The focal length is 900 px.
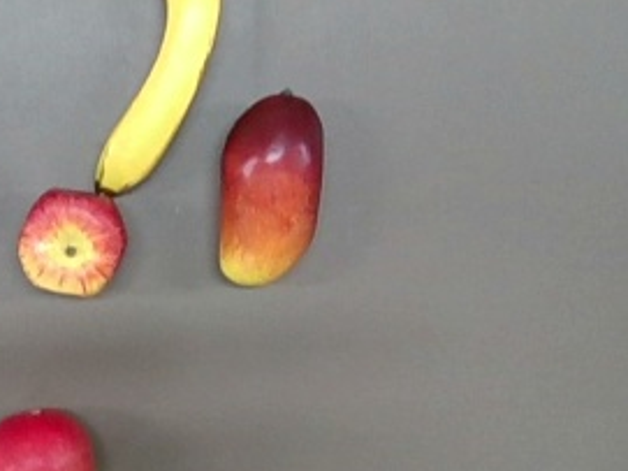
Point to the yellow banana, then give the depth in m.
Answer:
(170, 47), 0.544 m

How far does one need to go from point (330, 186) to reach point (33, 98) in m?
0.203

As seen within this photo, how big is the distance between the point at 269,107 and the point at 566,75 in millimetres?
209

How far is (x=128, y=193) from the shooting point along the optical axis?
0.581 m

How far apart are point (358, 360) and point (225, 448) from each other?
0.109m

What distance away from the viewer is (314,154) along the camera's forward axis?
553 mm

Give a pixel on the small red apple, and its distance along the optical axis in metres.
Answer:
(75, 242), 0.522 metres

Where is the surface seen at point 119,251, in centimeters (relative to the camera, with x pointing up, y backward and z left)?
(-1.0, -53.2, 11.7)

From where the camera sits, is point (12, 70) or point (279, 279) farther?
point (279, 279)

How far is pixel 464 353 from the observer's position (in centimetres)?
64.1

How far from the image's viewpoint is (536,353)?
2.139ft

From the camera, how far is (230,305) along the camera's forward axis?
1.981ft

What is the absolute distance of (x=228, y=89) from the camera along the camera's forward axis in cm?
58.6

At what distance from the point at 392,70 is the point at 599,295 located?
212 mm

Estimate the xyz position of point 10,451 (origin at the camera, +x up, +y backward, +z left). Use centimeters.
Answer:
(-13.3, -52.9, 18.5)

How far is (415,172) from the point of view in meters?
0.618

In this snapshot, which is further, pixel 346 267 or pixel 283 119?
pixel 346 267

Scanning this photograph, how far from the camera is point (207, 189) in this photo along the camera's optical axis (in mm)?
591

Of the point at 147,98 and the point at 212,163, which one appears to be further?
the point at 212,163
